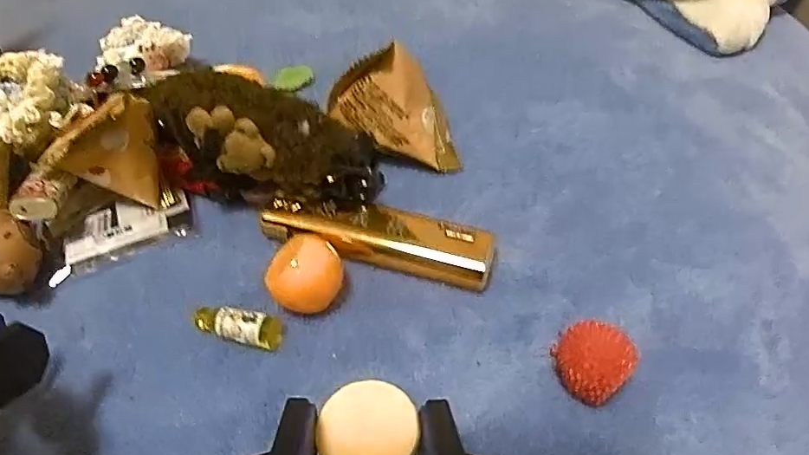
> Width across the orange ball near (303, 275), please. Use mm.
24 millimetres
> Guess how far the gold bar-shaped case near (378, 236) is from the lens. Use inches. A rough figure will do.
7 inches
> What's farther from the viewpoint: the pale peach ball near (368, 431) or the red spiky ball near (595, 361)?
the red spiky ball
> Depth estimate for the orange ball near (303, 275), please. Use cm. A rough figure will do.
16 centimetres
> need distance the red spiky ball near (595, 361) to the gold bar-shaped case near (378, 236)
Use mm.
80 millimetres
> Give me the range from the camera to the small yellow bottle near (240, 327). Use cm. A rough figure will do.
16 centimetres
